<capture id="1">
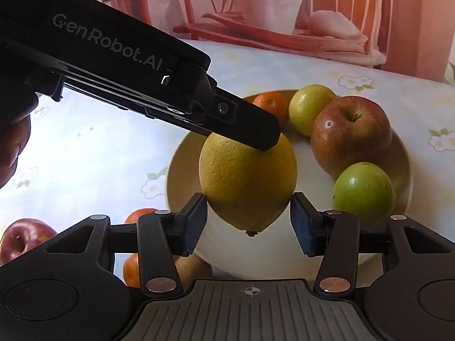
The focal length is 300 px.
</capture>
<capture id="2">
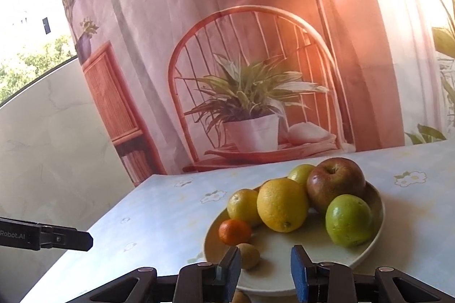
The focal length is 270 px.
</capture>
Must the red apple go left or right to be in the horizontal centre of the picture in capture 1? right
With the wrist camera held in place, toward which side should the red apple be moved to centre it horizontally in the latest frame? left
